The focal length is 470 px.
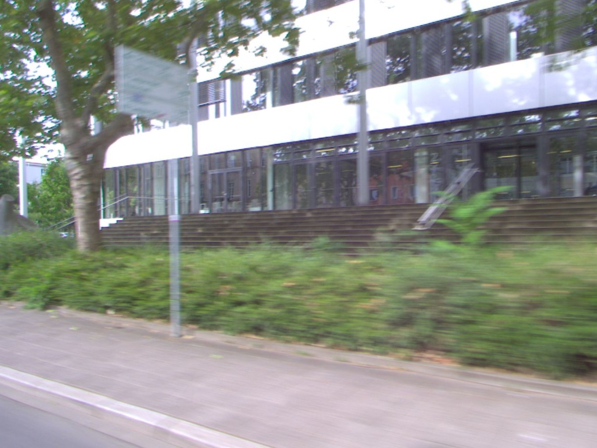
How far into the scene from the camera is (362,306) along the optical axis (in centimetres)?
516

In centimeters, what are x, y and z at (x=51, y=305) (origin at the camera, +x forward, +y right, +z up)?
(897, -435, -140)

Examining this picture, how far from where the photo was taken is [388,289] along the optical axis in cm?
501

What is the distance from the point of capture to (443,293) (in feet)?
15.4

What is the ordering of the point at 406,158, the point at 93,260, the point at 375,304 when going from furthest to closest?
the point at 406,158
the point at 93,260
the point at 375,304

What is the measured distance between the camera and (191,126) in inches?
263

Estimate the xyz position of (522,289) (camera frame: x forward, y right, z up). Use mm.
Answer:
(4080, 2068, -580)

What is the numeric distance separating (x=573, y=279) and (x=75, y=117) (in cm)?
893

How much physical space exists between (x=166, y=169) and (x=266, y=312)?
23943 millimetres

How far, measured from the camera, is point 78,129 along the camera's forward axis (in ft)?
30.9

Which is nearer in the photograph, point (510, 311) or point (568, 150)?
point (510, 311)

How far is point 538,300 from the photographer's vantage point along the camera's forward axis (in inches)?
152

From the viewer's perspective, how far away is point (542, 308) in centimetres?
402

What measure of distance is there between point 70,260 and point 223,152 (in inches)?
660

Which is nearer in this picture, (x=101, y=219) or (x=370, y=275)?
(x=370, y=275)

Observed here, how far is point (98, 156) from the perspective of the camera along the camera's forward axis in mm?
10055

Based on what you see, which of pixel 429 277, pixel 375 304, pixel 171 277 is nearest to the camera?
pixel 429 277

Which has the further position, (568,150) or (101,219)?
(568,150)

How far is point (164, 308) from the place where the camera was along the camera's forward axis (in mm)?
7122

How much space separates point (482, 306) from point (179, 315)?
4.04 meters

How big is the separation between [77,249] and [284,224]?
6565mm

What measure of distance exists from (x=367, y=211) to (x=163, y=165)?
18.6 metres

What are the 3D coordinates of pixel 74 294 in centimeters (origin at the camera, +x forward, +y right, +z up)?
(858, -380, -116)
